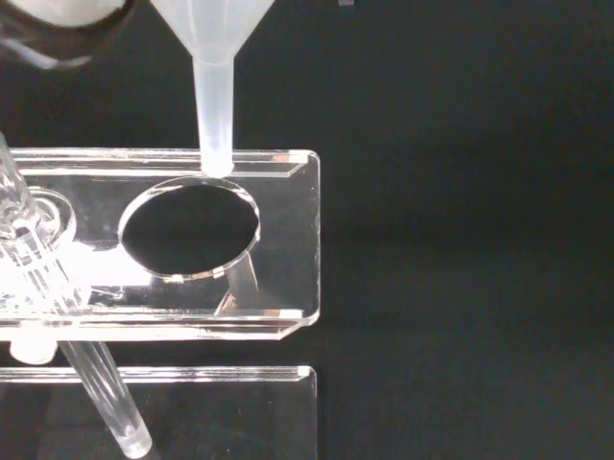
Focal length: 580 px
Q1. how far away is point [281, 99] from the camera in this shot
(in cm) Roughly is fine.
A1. Approx. 56 centimeters

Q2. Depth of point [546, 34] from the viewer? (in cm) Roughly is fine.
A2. Approx. 64 centimeters

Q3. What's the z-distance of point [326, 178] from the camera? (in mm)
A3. Approx. 485 millimeters

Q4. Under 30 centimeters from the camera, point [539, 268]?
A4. Nope

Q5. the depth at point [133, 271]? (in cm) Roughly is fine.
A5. Approx. 18 centimeters

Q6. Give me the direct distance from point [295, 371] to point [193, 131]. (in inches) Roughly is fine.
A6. Approx. 10 inches

